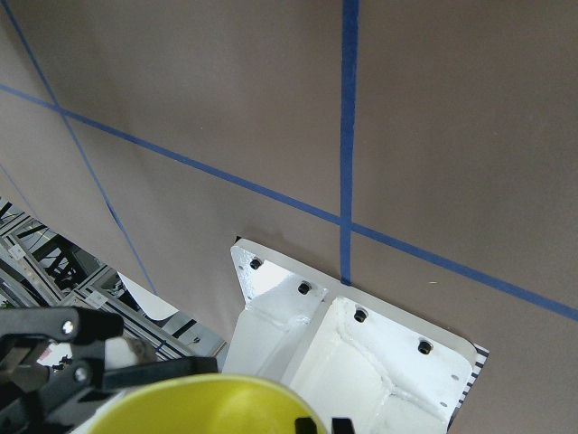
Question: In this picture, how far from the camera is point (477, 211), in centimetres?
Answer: Point (477, 211) sits about 25.5 cm away.

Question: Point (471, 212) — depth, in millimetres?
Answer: The depth is 258 mm.

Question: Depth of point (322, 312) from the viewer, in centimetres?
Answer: The camera is 38.2 cm from point (322, 312).

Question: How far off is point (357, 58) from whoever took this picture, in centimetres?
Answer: That's 23.7 cm.

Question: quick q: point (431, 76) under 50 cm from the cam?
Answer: yes

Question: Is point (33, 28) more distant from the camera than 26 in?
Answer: no

